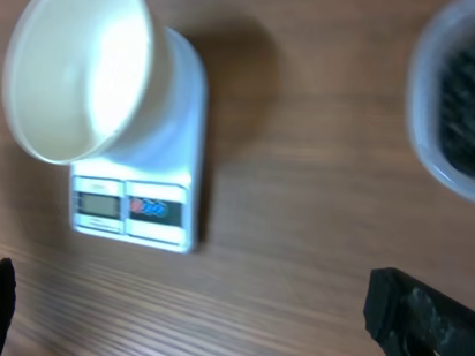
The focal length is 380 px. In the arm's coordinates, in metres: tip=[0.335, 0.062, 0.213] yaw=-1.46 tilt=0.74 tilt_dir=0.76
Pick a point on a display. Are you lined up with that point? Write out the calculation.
Display: at (99, 205)
Spot straight below the gripper: (337, 228)
Error right in the picture ≈ -0.233 m
Error up in the picture ≈ 0.015 m
Picture right, in the arm's axes = (cos(yaw), sin(yaw)) = (cos(-1.46), sin(-1.46)) = (0.111, -0.994)
Picture up, in the arm's axes = (-sin(yaw), cos(yaw)) = (0.994, 0.111)
Move = error right × picture right + error up × picture up = -0.233 × (0.111, -0.994) + 0.015 × (0.994, 0.111) = (-0.011, 0.233) m
Target = tip + move = (0.335, 0.062) + (-0.011, 0.233) = (0.324, 0.295) m
Distance to move = √((-0.011)² + 0.233²) = 0.233 m
Lined up (within 0.02 m)? 0.233 ≥ 0.02, so no
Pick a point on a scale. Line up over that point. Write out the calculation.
Scale: at (135, 184)
Spot straight below the gripper: (337, 228)
Error right in the picture ≈ -0.183 m
Error up in the picture ≈ 0.036 m
Picture right, in the arm's axes = (cos(yaw), sin(yaw)) = (cos(-1.46), sin(-1.46)) = (0.111, -0.994)
Picture up, in the arm's axes = (-sin(yaw), cos(yaw)) = (0.994, 0.111)
Move = error right × picture right + error up × picture up = -0.183 × (0.111, -0.994) + 0.036 × (0.994, 0.111) = (0.015, 0.186) m
Target = tip + move = (0.335, 0.062) + (0.015, 0.186) = (0.350, 0.248) m
Distance to move = √(0.015² + 0.186²) = 0.187 m
Lined up already (within 0.02 m)? 0.187 ≥ 0.02, so no
